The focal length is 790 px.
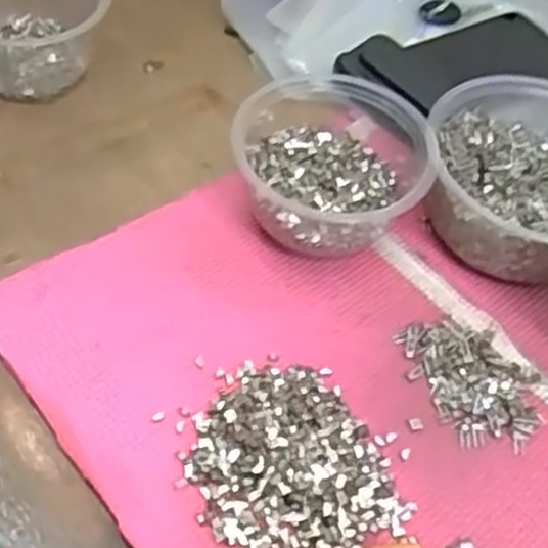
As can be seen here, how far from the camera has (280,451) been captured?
0.38m

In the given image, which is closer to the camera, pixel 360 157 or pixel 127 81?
pixel 360 157

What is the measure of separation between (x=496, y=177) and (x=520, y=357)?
0.362 feet

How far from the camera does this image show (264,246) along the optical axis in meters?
0.47

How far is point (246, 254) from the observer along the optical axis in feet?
1.54

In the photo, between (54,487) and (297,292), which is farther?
(297,292)

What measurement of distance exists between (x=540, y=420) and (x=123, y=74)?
14.20 inches

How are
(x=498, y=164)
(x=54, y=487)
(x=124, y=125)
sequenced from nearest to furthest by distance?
(x=54, y=487) < (x=498, y=164) < (x=124, y=125)

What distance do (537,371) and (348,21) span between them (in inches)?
12.35

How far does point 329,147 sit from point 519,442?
20.3 centimetres

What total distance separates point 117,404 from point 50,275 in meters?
0.09

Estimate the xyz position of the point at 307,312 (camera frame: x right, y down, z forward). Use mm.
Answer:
(19, 22, 451)

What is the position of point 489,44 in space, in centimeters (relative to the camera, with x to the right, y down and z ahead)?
(16.9, -18.1, 63.8)

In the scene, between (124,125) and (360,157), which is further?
(124,125)

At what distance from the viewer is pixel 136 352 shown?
1.360 ft

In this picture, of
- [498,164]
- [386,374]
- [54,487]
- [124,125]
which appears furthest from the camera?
[124,125]

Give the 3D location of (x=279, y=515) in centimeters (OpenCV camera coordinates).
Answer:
(0.3, 11.5, 36.9)

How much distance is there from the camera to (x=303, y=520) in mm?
369

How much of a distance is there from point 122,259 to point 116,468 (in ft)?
0.41

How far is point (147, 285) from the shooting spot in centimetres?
43.9

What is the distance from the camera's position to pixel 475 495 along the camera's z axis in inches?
15.63

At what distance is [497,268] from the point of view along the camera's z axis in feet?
1.53

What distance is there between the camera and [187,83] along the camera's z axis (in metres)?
0.57
